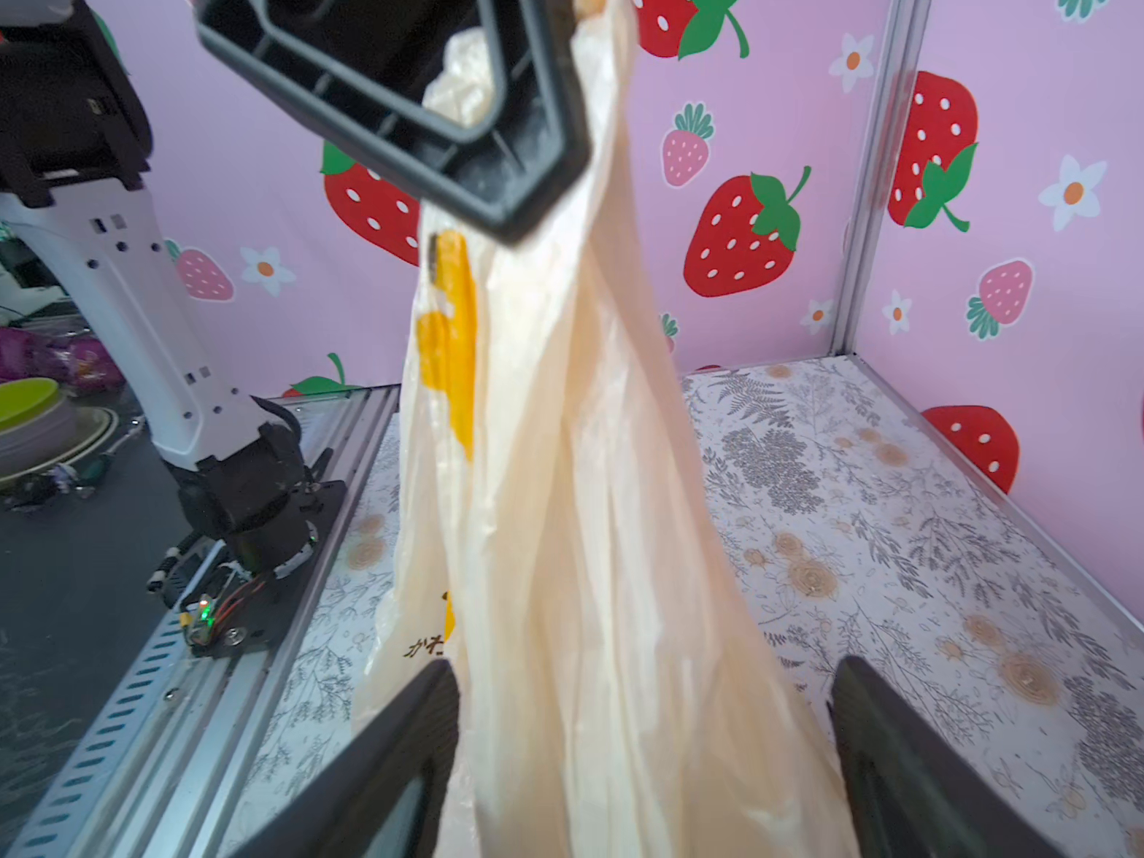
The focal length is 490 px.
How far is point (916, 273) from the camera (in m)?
0.68
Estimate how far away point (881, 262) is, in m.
0.75
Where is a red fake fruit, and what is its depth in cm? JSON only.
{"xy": [378, 211], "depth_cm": 63.8}
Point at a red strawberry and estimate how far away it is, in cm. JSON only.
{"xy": [743, 245], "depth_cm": 74.9}
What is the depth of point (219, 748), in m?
0.36
